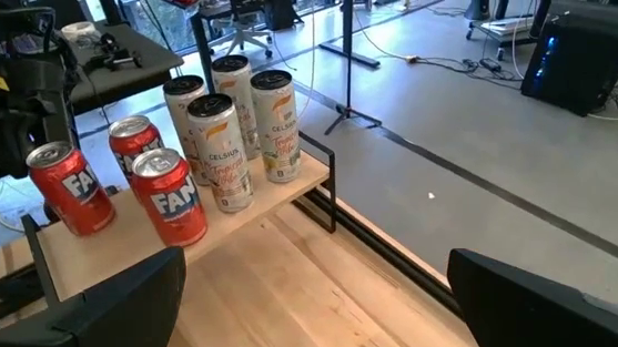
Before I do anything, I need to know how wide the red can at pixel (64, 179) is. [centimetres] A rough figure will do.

Approximately 6 cm

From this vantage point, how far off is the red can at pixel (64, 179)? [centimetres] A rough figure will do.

Approximately 43 cm

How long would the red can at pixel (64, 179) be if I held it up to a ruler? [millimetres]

Approximately 130 mm

